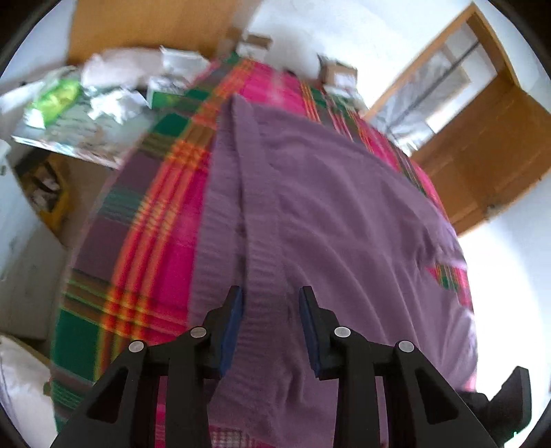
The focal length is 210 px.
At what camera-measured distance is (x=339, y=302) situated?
5.96 inches

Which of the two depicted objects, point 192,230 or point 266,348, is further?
point 192,230

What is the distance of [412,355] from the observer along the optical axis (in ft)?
0.191

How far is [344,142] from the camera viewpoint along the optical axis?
275 millimetres

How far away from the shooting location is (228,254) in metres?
0.133

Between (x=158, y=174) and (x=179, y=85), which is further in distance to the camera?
(x=179, y=85)

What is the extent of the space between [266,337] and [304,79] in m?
1.433

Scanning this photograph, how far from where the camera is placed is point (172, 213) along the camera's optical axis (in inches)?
5.33

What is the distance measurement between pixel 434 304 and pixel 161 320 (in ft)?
1.103

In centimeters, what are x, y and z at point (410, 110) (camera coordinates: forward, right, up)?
(134.9, 121.4, 111.9)

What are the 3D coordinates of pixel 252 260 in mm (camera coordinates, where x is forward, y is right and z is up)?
(133, -14, -15)

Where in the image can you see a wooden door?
[482,137]

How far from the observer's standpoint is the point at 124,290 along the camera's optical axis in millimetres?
99

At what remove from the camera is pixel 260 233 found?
0.477 ft

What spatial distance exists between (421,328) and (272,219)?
0.222 metres

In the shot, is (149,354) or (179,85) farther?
(179,85)

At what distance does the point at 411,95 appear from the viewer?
1219 millimetres

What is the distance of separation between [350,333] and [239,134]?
17.9 cm

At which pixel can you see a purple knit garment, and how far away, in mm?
(344, 206), 203 mm
